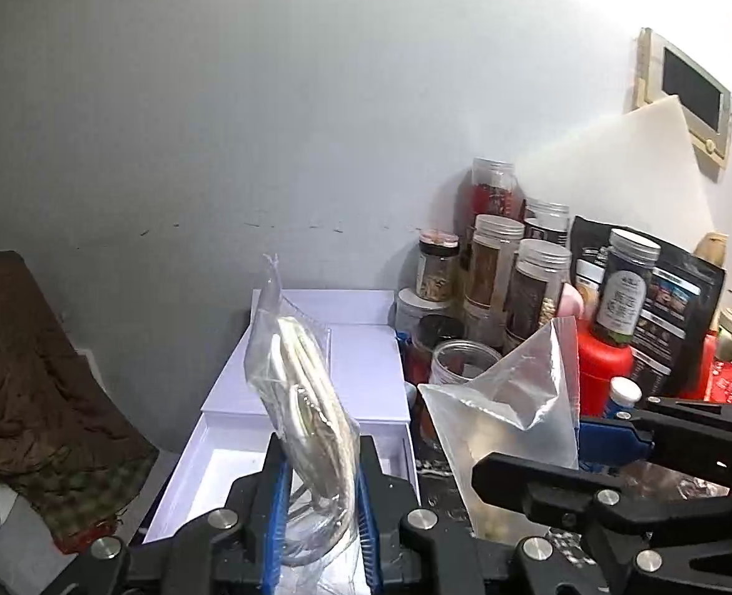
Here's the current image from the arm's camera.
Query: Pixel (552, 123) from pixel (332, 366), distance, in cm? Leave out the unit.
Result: 46.9
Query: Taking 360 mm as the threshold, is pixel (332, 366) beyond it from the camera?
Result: Yes.
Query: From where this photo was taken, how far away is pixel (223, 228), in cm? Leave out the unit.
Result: 58.4
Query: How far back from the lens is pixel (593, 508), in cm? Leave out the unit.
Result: 8.1
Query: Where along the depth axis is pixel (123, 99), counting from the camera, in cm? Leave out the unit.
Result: 49.7
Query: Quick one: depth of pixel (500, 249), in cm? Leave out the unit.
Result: 42.0
